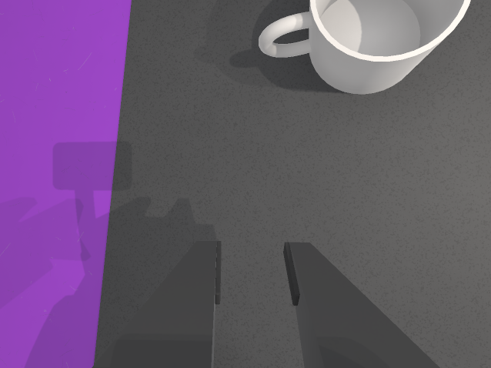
Input: Suppose you drive the end effector forward by 150 millimeters. Would you still come up short of the point at [465, 239]? Answer yes or no.
Output: no
Input: Is it the point at [136, 142] or the point at [330, 185] that's closer to the gripper fingers? Use a full sentence.
Output: Among the point at [136, 142] and the point at [330, 185], the end effector's fingertips are closer to the point at [330, 185].
Input: Compute the distance between the fingertips and the mug. A rough figure will do. Tell me briefly.
Output: The mug sits 231 millimeters from the gripper's fingertips.
